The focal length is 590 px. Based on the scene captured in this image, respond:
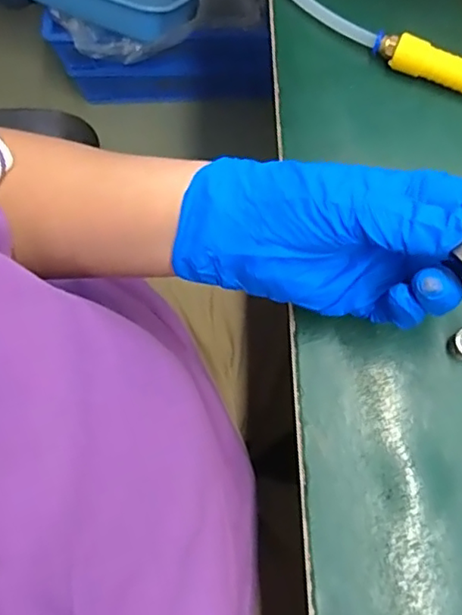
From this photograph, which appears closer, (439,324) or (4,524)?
(4,524)

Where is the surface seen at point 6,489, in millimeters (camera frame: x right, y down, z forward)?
(-70, 57, 210)

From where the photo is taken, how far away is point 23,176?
0.308 m

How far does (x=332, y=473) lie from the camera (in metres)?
0.304

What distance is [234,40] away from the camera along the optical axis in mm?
1070

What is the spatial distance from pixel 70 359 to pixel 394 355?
16.4 cm

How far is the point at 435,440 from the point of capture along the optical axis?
0.991 feet

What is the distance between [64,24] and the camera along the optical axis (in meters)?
1.002

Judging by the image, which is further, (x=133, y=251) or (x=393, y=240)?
(x=133, y=251)

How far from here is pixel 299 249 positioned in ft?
0.844

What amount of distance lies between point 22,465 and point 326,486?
15.0 centimetres

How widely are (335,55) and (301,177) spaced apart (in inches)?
6.15

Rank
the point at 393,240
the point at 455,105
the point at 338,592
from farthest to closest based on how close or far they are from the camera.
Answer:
the point at 455,105 > the point at 338,592 > the point at 393,240

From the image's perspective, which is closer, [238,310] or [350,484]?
[350,484]

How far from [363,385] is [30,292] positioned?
0.555 ft

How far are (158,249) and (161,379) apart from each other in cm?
6.3

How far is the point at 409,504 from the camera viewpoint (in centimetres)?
29.5

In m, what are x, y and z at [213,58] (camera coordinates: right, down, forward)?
(-0.032, -0.493, 1.124)

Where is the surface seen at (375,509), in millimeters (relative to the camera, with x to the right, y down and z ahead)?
(73, 99, 297)

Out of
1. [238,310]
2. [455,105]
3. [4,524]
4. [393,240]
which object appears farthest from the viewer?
[238,310]

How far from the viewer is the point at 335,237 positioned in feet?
0.794
